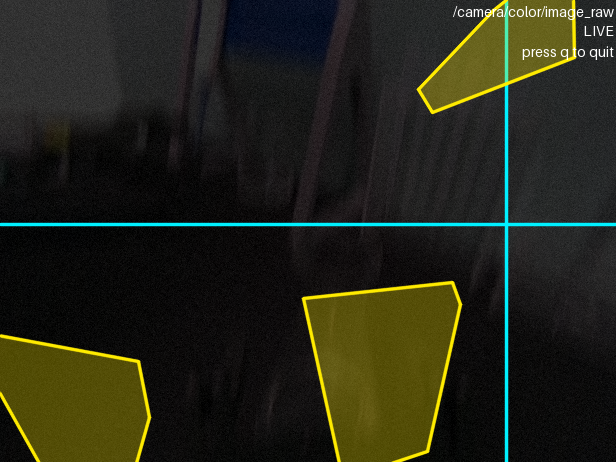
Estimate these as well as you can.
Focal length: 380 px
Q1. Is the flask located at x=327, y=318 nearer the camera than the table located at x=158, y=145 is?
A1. yes

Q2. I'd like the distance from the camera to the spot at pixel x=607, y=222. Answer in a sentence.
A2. The camera sees the spot at pixel x=607, y=222 at a depth of 37.2 cm.

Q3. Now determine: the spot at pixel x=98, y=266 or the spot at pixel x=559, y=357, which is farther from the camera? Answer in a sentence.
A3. Of the spot at pixel x=98, y=266 and the spot at pixel x=559, y=357, the one sitting further away is the spot at pixel x=98, y=266.

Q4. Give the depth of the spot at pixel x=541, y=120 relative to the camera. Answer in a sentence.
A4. The spot at pixel x=541, y=120 lies at roughly 38.3 cm from the camera.

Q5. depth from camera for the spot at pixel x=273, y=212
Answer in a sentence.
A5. The camera's distance to the spot at pixel x=273, y=212 comes out to 54.1 cm.

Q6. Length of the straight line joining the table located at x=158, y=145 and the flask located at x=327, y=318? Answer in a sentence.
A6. The flask located at x=327, y=318 lies at a distance from the table located at x=158, y=145 of about 68.2 cm.

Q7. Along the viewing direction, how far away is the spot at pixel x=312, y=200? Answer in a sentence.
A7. The spot at pixel x=312, y=200 lies at roughly 45.2 cm from the camera.

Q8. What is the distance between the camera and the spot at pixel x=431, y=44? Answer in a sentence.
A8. The spot at pixel x=431, y=44 has a depth from the camera of 43.2 cm.

